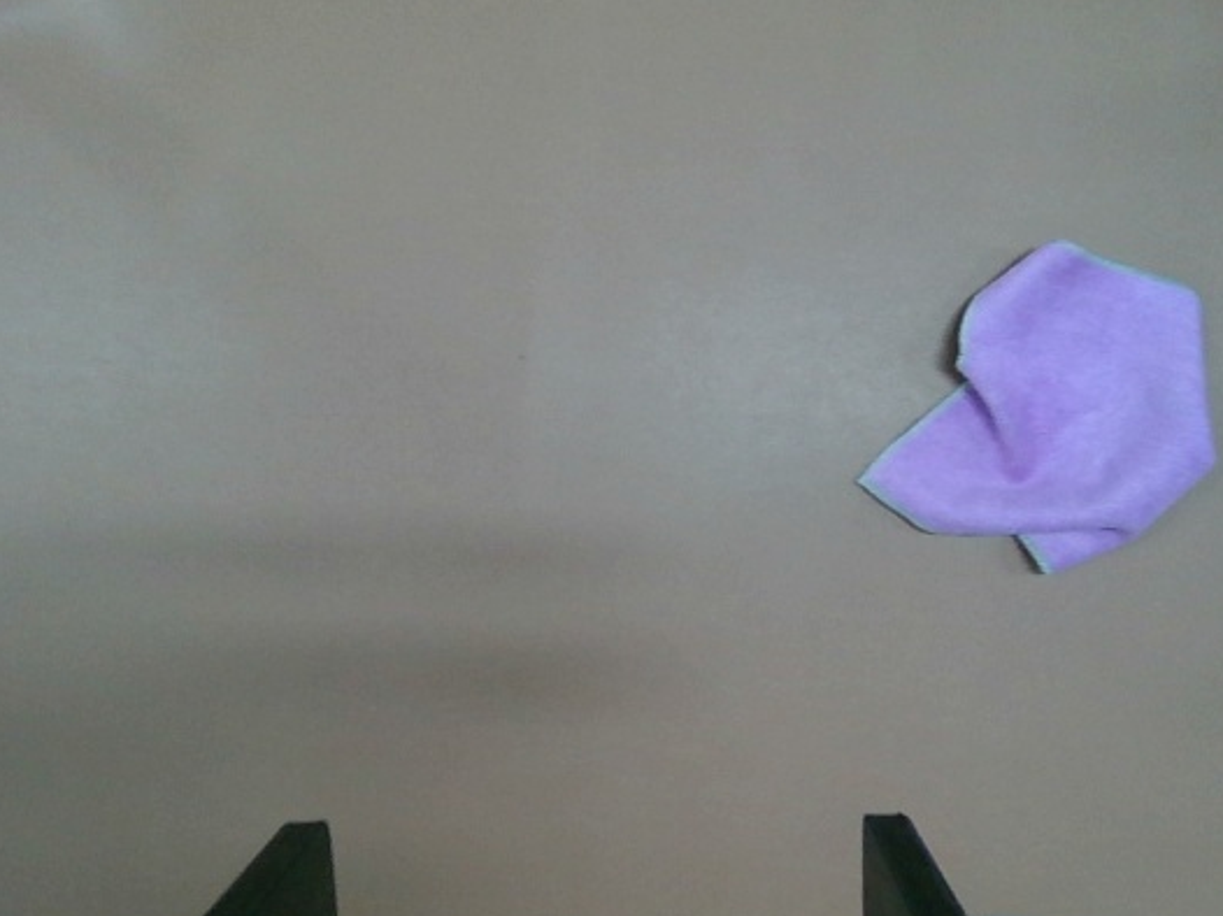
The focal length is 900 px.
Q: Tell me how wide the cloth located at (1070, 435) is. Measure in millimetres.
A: 182 mm
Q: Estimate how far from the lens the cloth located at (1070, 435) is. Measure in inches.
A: 23.8 in
